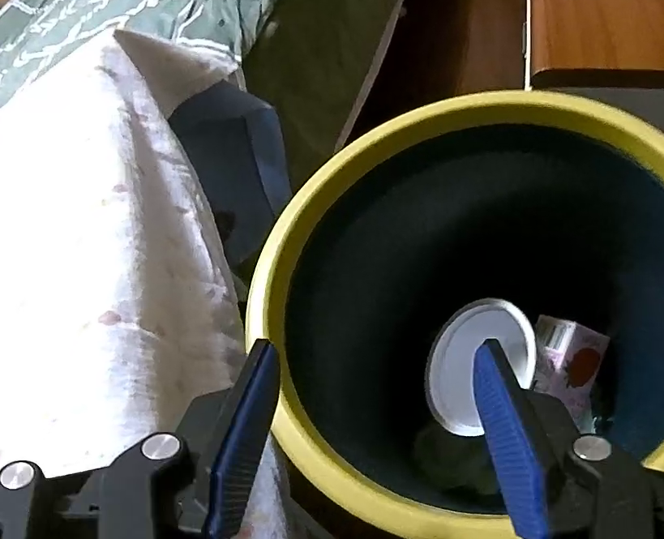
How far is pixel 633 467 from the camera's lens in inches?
2.64

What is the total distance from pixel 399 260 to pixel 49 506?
269 mm

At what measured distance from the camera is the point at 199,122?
1.562 ft

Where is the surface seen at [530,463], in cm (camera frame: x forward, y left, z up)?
(7.5, -3.3, -3.3)

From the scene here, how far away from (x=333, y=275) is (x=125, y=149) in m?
0.151

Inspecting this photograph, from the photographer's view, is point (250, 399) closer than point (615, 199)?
Yes

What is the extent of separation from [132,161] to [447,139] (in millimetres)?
191

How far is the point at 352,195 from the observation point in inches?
11.04

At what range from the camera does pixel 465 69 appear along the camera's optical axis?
1.420 metres

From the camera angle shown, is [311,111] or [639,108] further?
[311,111]

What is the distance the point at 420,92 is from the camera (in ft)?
4.674

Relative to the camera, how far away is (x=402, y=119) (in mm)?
274

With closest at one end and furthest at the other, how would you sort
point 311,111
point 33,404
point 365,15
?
point 33,404, point 311,111, point 365,15

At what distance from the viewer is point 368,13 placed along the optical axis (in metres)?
1.109

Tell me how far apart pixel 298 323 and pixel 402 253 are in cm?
9.5

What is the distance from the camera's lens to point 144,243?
247 mm

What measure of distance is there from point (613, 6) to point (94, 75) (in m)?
0.552

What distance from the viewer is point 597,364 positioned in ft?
1.073

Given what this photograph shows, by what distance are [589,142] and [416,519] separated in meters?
0.209

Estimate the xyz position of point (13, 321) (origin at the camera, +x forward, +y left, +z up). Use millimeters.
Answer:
(232, 175, -31)

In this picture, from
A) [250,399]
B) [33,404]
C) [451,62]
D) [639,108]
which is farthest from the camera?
[451,62]

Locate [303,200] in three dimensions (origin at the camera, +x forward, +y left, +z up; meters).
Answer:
(0.266, 0.015, 0.037)

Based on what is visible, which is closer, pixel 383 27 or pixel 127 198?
pixel 127 198
